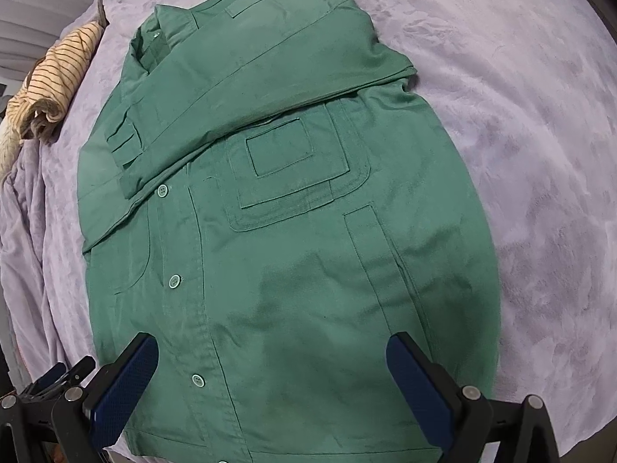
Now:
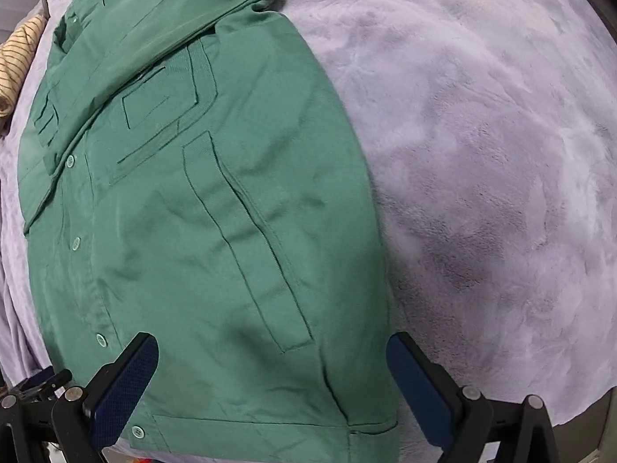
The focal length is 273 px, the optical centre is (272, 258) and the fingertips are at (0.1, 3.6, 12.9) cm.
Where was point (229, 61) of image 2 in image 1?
[384, 138]
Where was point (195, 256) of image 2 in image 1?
[346, 315]
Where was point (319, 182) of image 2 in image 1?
[469, 269]
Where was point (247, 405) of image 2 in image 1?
[369, 438]
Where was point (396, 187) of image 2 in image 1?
[509, 273]
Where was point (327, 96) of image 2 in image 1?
[473, 196]
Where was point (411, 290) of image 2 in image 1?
[507, 344]
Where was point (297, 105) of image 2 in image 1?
[457, 203]
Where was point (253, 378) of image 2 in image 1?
[381, 415]
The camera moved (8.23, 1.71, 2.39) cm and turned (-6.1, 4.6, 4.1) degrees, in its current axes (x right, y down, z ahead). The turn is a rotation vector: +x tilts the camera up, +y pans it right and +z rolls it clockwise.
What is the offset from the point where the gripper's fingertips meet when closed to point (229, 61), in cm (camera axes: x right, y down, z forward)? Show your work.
Same point in image 1: (384, 138)
Lens distortion: too large to triangulate
Depth ≈ 13.2 cm
Right of the camera ≈ -2.5 cm
Down from the camera ≈ -11.9 cm
From the fingertips = (right, down, depth) − fingertips = (-2.5, -11.9, 13.2) − (0.1, 3.6, 12.9) = (-2.6, -15.5, 0.3) cm
If I closed now, would that point be between the fingertips? no
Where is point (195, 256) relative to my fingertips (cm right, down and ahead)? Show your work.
Same point in image 1: (346, 315)
Lens distortion: small
Corrected for the turn = (346, 315) rotated by (6.1, -4.6, -4.1) degrees = (325, 280)
Disparity in x = 325 − 195 = 130 px
Pixels from centre = 325 − 272 = 53 px
Depth = (focal length × move right − pixels from centre × move ahead) / disparity = (273 × 8.23 − 53 × 2.39) / 130 = (2246.79 − 126.67) / 130 = 2120.12 / 130 = 16.3 cm
Right of the camera = (x − centre x) × depth / focal length = (195 − 272) × 16.3 / 273 = -4.6 cm
Down from the camera = (y − centre y) × depth / focal length = (256 − 258) × 16.3 / 273 = -0.1 cm
From the fingertips = (right, down, depth) − fingertips = (-4.6, -0.1, 16.3) − (0.1, 3.6, 12.9) = (-4.7, -3.7, 3.4) cm
If I closed now, would that point be between the fingertips? no
